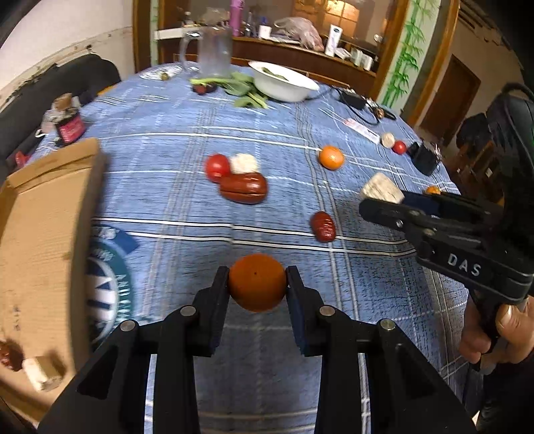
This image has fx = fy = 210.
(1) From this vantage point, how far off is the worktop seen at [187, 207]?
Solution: I'd estimate 0.189 m.
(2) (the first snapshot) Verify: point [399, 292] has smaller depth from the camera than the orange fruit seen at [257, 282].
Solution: no
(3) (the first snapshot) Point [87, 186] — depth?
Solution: It's 0.145 m away.
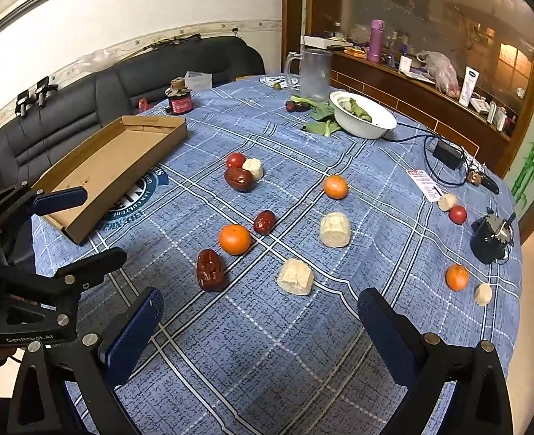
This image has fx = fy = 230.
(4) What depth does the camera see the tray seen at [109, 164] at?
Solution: About 0.361 m.
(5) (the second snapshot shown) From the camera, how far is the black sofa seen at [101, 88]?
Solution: Approximately 0.896 m.
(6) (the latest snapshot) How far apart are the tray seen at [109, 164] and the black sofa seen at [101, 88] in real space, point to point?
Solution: They're about 1.005 m apart.
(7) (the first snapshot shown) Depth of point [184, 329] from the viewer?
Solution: Roughly 0.066 m.
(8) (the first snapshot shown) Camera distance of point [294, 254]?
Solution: 0.176 m, roughly.
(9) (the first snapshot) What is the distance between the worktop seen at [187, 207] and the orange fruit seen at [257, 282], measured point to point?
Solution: That's roughly 0.119 m.
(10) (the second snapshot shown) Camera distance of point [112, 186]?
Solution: Depth: 0.277 m.
